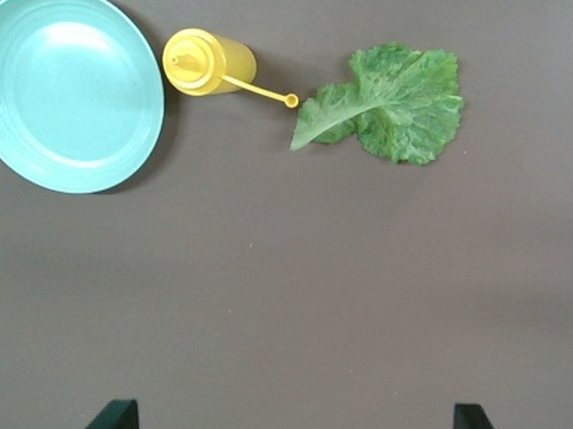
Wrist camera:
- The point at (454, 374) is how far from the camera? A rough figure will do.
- Along the camera's viewing axis, the point at (454, 374) is 59cm out.
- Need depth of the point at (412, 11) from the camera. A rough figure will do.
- In camera coordinates, the point at (412, 11) has a depth of 50cm.
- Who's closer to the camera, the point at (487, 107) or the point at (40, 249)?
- Between the point at (487, 107) and the point at (40, 249), the one more in the foreground is the point at (487, 107).
